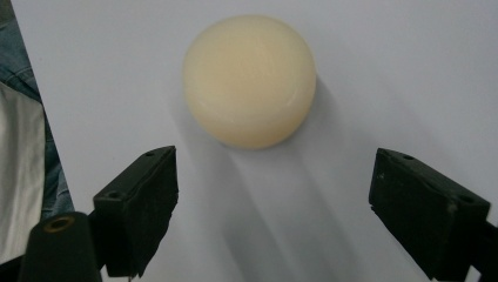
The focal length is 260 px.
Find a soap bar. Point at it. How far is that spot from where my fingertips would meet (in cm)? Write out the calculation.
Where the fingertips would meet: pixel (268, 155), depth ≈ 11.2 cm
Soap bar: pixel (249, 80), depth ≈ 11.3 cm
Ahead = object depth − fingertip depth = 11.3 − 11.2 = 0.1 cm
Right of the fingertips ≈ -0.8 cm
Down from the fingertips ≈ -3.3 cm
Total distance = √(ahead² + right² + down²) = √(0.1² + (-0.8)² + (-3.3)²) = 3.4 cm
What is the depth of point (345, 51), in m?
0.154
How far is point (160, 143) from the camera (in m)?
0.144
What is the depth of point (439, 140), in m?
0.136
